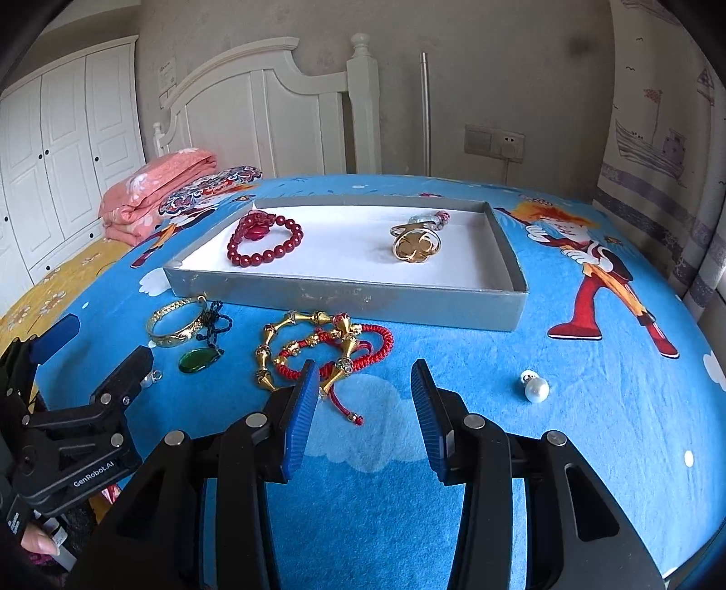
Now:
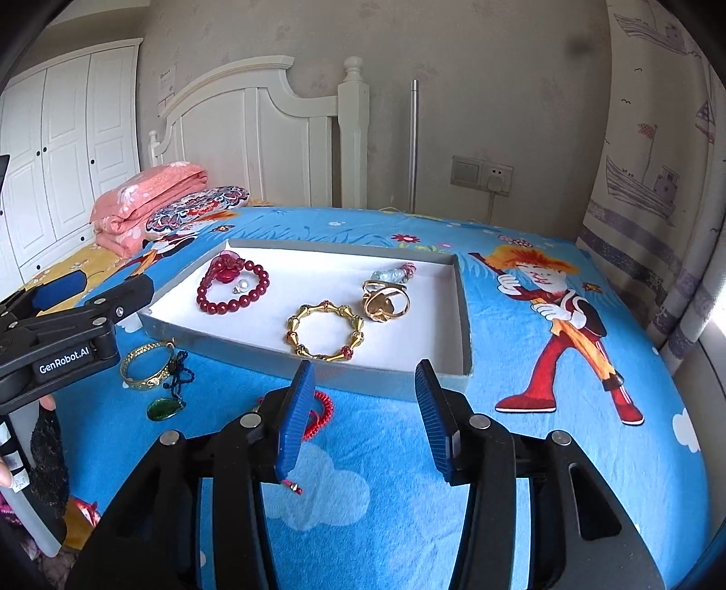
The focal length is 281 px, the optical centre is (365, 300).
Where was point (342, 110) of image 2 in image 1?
[352, 84]
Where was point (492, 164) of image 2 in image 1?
[504, 131]
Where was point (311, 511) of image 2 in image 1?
[381, 448]
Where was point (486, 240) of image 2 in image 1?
[508, 198]
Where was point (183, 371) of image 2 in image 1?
[218, 320]
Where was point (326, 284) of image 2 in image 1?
[359, 234]
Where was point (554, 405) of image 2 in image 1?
[599, 334]
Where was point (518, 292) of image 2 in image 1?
[547, 239]
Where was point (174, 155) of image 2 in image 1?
[181, 143]
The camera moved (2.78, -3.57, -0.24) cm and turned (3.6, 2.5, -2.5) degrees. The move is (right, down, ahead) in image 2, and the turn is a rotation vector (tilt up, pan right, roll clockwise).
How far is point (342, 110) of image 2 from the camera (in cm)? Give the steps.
Match in image 1: (352, 84)
Lens distortion: too large to triangulate
Depth by eye ≈ 69.8 cm
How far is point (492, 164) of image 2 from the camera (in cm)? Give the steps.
Match in image 1: (504, 131)
Lens distortion: too large to triangulate
Depth by eye ≈ 66.5 cm
